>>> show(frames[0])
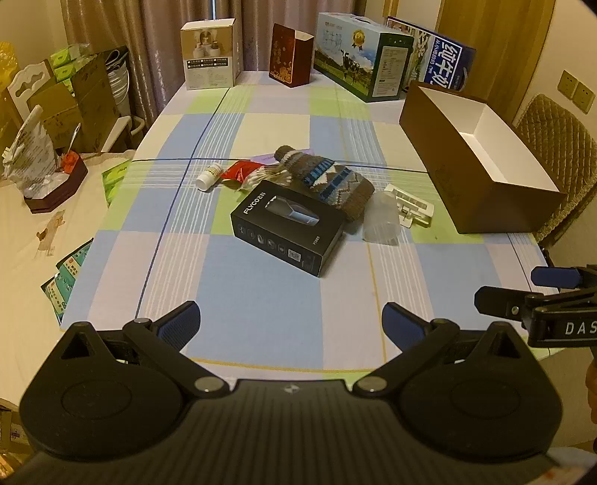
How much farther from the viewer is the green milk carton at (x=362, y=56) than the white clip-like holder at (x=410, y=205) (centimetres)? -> 19.1 cm
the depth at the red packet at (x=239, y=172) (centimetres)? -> 41.5 cm
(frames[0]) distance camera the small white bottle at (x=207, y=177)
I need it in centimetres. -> 41.2 cm
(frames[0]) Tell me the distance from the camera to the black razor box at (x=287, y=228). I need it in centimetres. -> 32.8 cm
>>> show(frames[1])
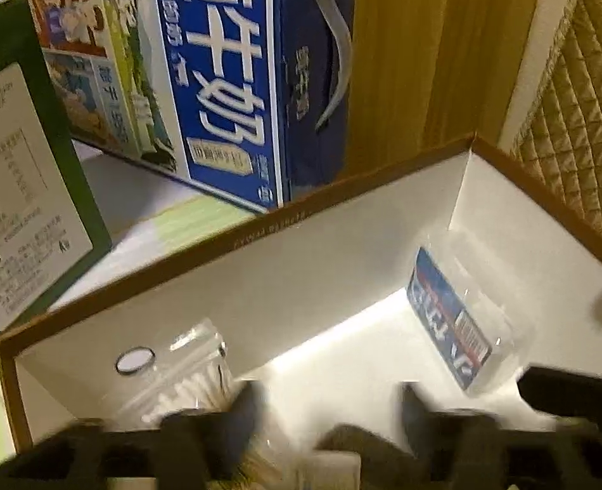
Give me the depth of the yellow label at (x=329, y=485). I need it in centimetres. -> 18.4 cm
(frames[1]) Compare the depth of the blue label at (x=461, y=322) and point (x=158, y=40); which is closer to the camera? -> The blue label at (x=461, y=322)
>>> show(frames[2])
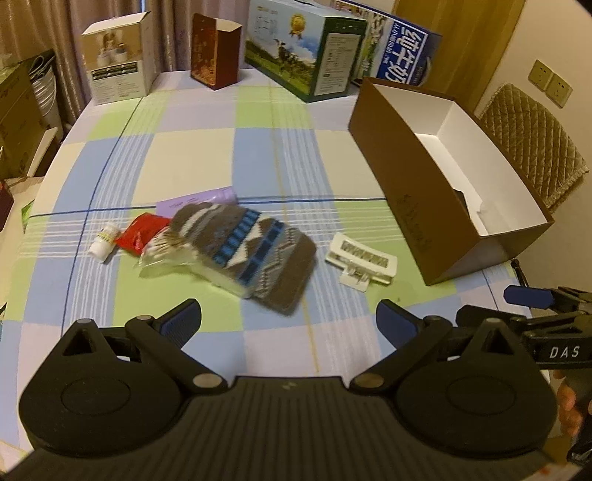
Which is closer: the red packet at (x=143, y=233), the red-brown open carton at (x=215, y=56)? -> The red packet
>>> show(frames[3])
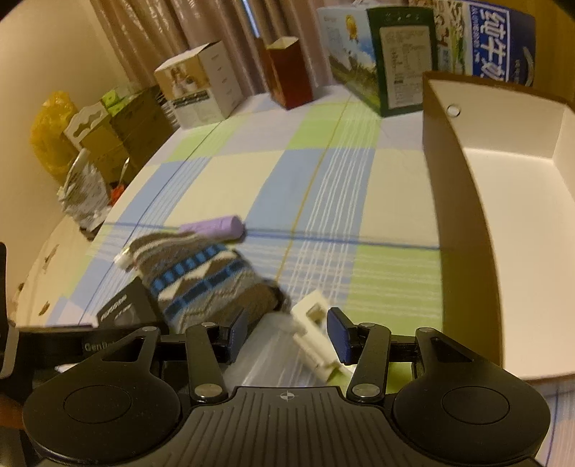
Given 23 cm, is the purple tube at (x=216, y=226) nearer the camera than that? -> No
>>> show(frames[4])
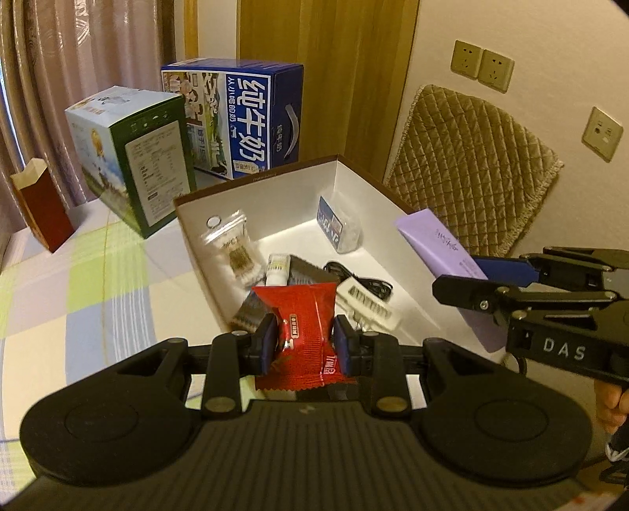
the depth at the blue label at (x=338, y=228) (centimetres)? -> 41.5 cm
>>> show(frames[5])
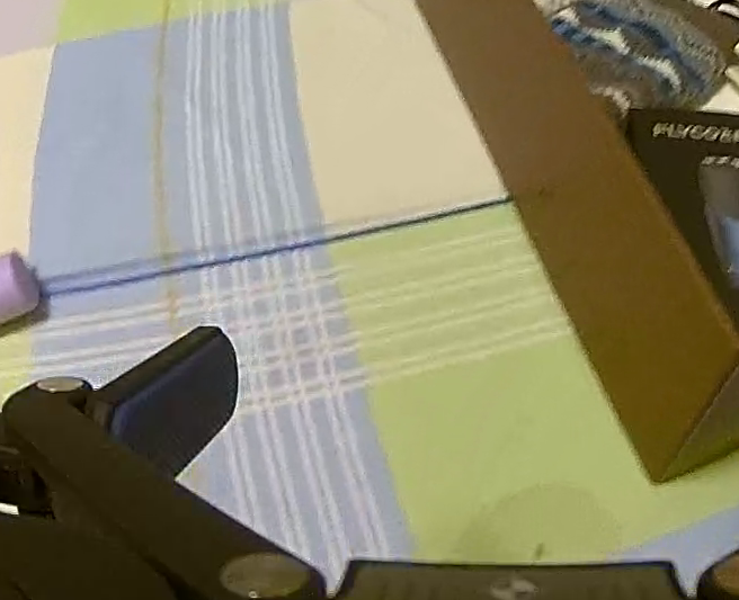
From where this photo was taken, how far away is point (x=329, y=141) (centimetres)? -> 41.9 cm
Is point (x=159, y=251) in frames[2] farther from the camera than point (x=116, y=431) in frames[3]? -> Yes
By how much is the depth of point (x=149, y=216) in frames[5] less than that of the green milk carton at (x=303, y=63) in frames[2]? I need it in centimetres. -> 8.5 cm
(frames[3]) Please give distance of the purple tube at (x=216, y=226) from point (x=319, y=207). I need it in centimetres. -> 12.7 cm
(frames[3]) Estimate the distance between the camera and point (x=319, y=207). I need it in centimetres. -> 32.2 cm
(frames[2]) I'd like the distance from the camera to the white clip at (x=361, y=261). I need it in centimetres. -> 31.1 cm
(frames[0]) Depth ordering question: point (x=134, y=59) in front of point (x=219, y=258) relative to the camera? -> No
